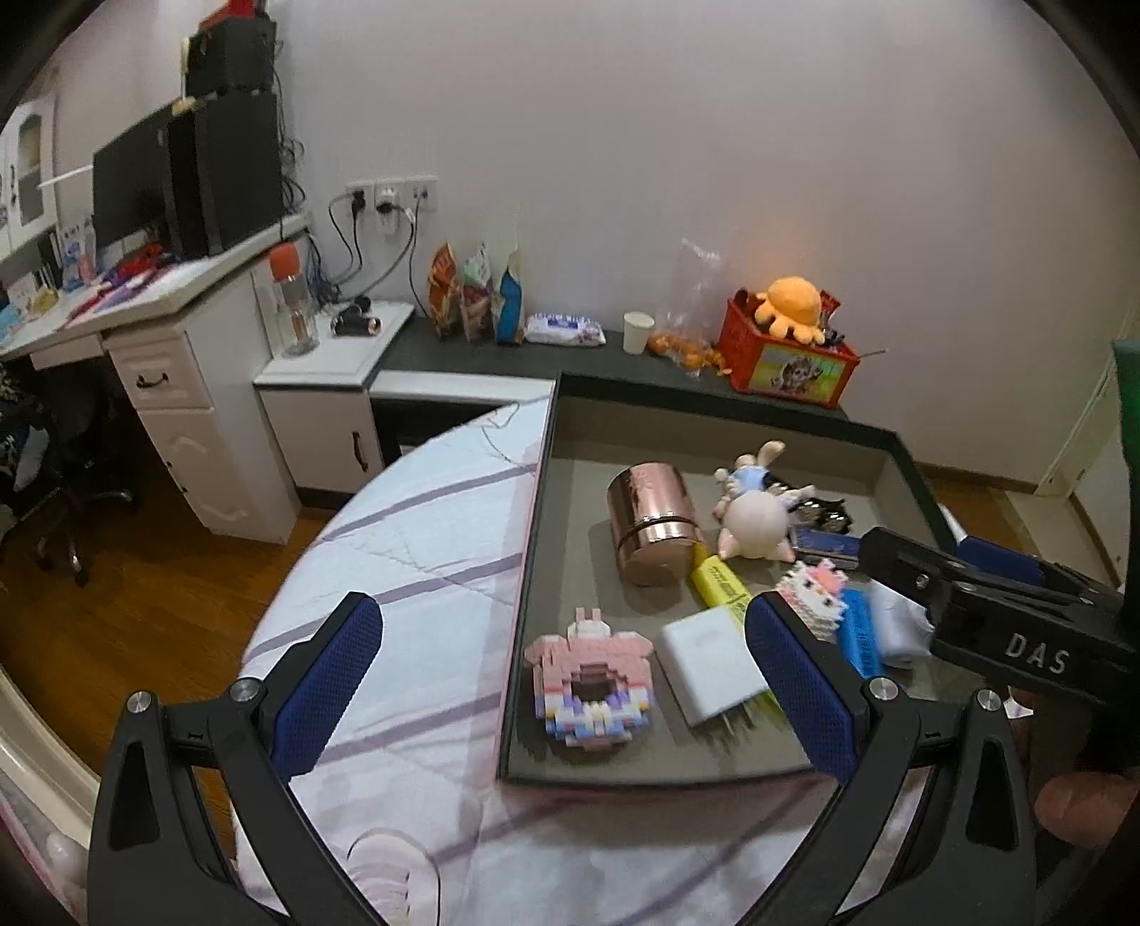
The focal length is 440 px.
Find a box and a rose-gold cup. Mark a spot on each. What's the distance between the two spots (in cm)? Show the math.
Box: at (766, 365), depth ≈ 94.8 cm
Rose-gold cup: at (650, 506), depth ≈ 22.1 cm
Difference across the image ≈ 52.1 cm
Depth difference = 94.8 - 22.1 = 72.7 cm
Total distance = √(difference across the image² + depth difference²) = √(52.1² + 72.7²) = 89.4 cm
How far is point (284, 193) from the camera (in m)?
0.820
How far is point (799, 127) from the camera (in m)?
0.706
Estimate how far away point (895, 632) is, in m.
0.187
